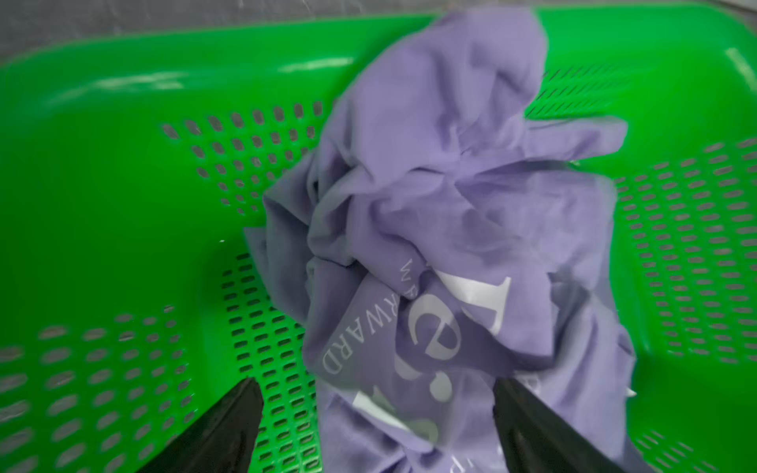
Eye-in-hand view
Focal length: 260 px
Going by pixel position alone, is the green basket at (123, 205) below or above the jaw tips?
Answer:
Above
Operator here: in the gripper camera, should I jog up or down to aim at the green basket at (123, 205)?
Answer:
Up
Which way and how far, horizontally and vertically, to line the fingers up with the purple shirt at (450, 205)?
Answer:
3.7 centimetres to the right; 4.2 centimetres up
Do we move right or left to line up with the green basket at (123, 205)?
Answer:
Left
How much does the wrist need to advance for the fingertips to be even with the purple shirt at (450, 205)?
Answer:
Around 6.3 centimetres
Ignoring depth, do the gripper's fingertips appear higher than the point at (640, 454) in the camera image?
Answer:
Yes
